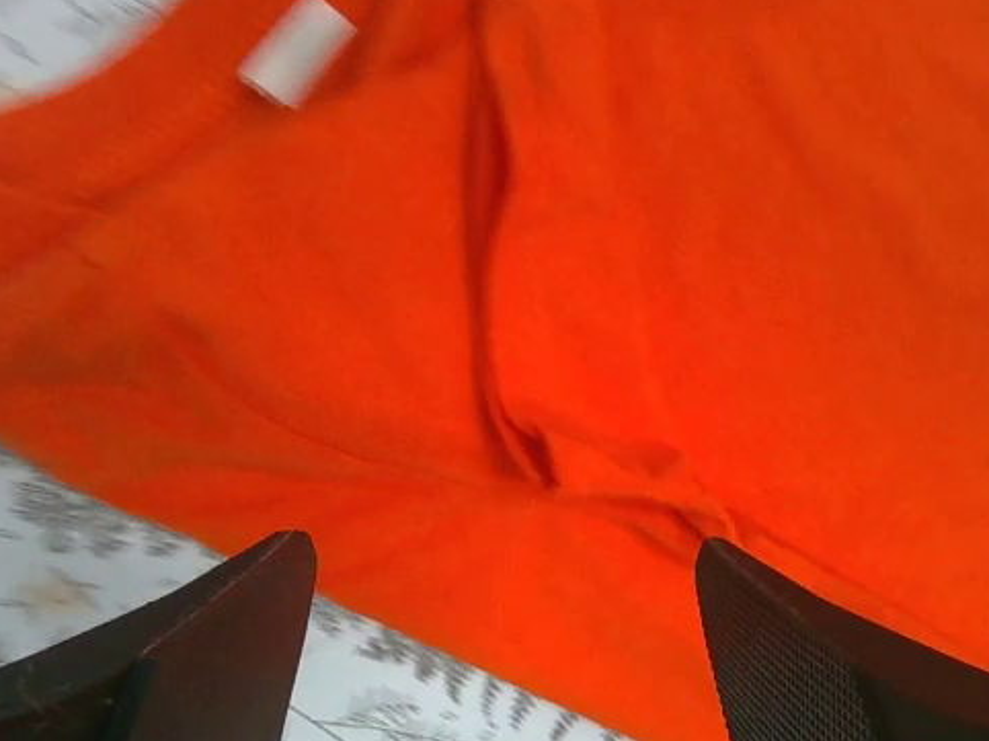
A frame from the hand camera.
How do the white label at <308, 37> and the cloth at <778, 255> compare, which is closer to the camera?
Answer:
the white label
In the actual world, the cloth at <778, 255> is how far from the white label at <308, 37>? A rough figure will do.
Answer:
16 cm
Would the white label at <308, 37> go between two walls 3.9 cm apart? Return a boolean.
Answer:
true
